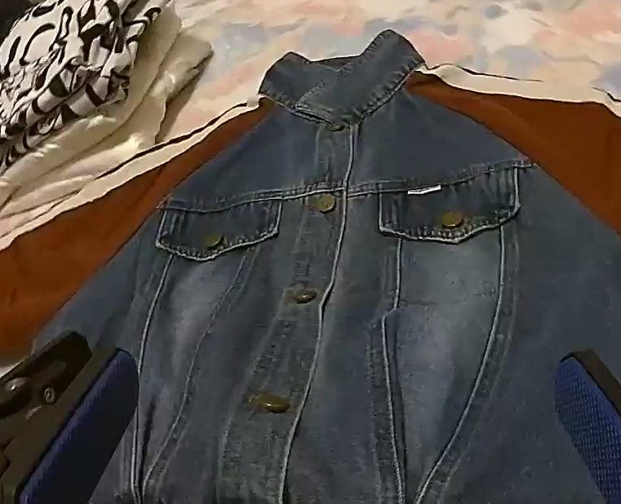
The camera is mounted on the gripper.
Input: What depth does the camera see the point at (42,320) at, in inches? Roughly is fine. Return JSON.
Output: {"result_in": 19}
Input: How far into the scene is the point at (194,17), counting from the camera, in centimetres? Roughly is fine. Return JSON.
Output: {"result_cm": 97}
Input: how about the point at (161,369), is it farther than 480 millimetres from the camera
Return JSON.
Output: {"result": false}
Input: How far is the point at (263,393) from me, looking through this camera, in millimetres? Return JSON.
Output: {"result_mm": 336}
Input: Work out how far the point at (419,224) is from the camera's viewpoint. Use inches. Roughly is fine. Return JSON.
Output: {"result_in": 17}
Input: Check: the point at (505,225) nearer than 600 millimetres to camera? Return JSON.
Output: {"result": true}
